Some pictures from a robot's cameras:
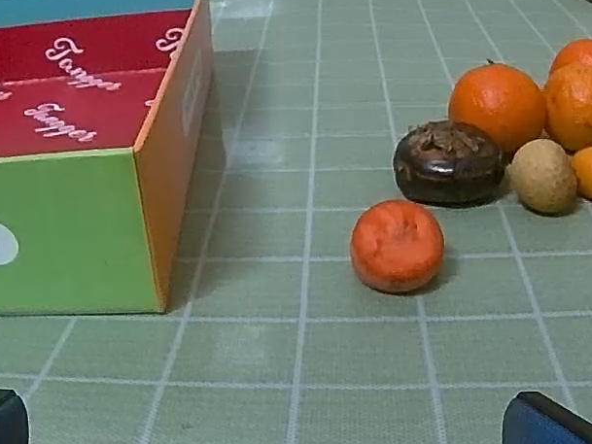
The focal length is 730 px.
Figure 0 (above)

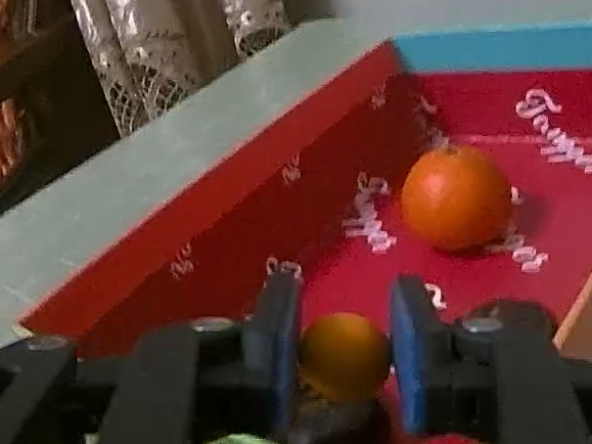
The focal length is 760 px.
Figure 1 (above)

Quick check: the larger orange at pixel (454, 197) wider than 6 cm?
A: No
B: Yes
A
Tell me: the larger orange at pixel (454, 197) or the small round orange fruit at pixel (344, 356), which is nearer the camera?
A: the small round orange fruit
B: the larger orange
A
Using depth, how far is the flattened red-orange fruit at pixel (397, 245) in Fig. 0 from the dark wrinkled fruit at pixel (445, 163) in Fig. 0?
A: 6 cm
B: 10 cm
A
